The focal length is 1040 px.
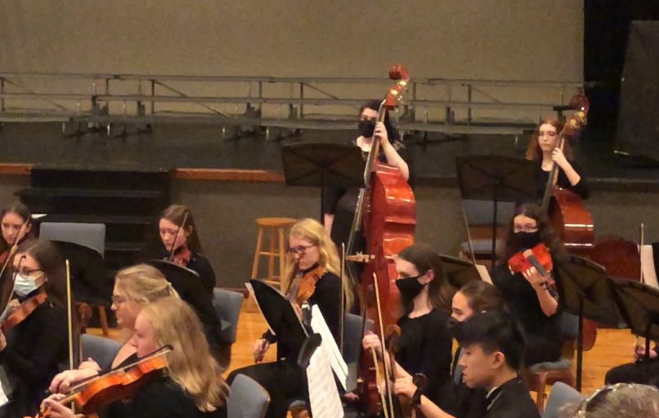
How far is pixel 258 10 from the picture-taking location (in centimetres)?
1130

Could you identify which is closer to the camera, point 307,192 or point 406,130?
point 307,192

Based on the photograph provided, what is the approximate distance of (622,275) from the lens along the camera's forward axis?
24.3ft

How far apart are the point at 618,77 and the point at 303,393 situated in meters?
6.99

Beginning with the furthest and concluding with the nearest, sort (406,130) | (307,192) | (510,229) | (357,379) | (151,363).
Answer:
(406,130) > (307,192) > (510,229) > (357,379) > (151,363)

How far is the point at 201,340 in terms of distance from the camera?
364cm

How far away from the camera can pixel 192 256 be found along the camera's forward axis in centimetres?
567

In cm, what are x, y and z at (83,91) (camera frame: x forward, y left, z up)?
(1158, 274, 131)

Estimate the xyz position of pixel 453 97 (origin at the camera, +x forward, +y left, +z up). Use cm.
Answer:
(1124, -134, 120)

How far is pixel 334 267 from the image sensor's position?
16.4 ft

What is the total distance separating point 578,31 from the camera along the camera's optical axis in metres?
10.9

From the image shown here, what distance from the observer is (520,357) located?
3.40m

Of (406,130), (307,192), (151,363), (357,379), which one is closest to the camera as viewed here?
(151,363)

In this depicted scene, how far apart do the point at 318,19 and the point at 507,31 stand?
2020mm

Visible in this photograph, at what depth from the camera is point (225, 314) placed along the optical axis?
514cm

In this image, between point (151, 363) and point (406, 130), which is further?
point (406, 130)

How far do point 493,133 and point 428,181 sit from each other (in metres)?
2.35

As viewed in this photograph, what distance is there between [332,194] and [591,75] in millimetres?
5118

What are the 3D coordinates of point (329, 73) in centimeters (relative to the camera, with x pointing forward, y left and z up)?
(1132, 0, 147)

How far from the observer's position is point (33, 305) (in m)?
4.52

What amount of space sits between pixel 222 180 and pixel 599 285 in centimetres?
396

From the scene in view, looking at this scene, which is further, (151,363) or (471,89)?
(471,89)

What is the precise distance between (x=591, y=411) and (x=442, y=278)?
2.74m
